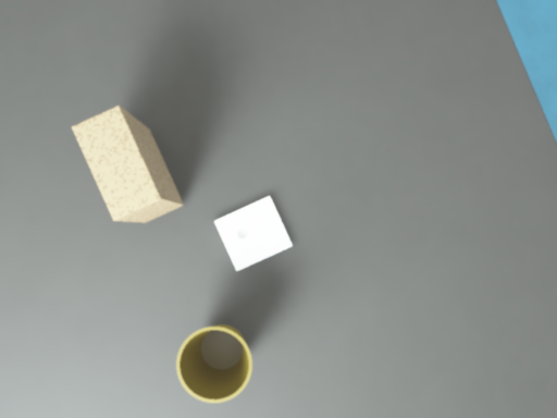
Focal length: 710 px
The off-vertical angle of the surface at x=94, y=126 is 90°.
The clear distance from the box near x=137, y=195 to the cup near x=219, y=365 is 13.3 cm.
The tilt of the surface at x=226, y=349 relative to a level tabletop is 0°.
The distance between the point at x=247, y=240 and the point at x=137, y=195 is 18.8 cm.
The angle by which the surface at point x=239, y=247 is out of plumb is 90°.
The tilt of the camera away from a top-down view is 2°.
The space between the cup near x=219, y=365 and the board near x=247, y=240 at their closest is 6.4 cm.
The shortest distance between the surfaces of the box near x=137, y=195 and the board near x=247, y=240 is 4.2 cm.
